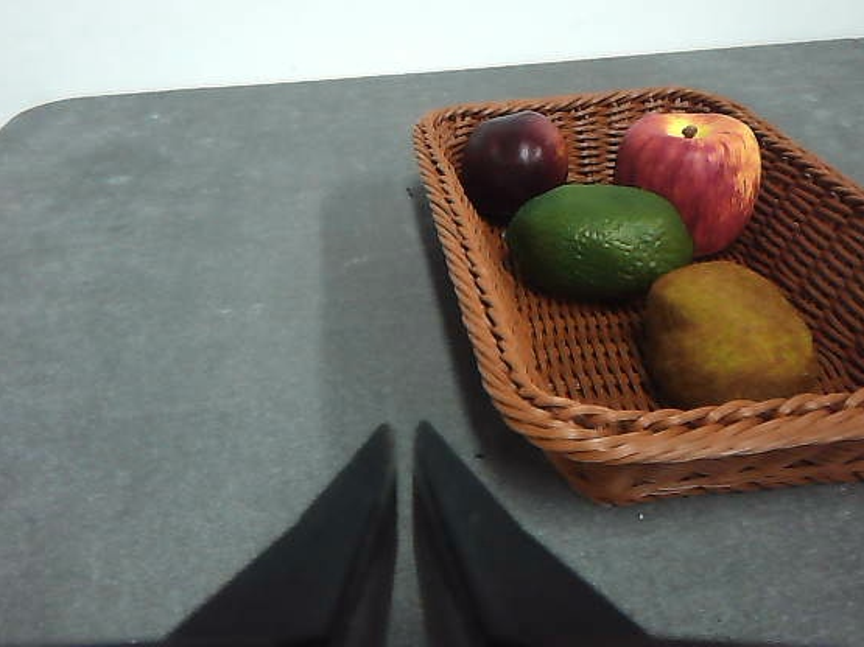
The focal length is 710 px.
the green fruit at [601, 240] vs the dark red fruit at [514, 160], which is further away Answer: The dark red fruit.
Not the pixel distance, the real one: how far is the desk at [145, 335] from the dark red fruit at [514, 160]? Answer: 21.3 cm.
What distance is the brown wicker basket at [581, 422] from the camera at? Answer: 20.8 cm.
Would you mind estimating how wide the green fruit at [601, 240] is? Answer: 5.6 cm.
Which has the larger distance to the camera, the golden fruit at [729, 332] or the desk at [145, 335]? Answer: The desk.
